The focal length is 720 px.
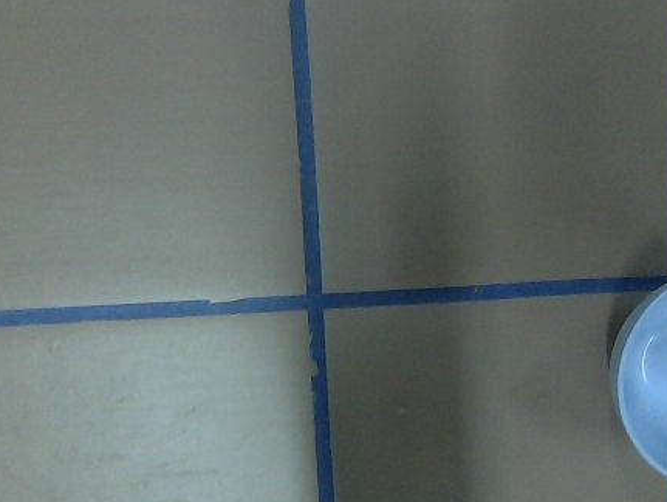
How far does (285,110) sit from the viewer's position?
432 mm

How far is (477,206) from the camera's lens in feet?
1.45

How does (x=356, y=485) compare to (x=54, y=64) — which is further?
(x=356, y=485)

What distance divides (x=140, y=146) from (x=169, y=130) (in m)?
0.02

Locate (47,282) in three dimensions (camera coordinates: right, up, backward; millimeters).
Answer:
(-169, -19, -438)

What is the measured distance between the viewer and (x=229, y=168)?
1.425 ft

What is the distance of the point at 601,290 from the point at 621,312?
2.0 cm

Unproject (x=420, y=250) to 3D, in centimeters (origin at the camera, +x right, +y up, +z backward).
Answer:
(5.3, 0.0, -44.4)

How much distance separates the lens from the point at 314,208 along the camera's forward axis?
17.28 inches

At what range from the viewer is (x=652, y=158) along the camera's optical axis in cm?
44.3

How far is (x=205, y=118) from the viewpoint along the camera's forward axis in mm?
431

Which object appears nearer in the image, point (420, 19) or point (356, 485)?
point (420, 19)

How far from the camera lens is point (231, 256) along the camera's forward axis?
17.32 inches

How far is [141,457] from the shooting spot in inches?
17.73

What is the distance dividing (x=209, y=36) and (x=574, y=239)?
0.821 feet

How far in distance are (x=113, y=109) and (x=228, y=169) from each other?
72mm

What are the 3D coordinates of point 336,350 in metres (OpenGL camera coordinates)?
(0.002, -0.062, -0.448)

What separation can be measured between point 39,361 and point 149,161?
0.451ft

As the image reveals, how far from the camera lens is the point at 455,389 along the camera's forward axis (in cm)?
45.4

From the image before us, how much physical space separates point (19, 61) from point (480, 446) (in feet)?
1.18
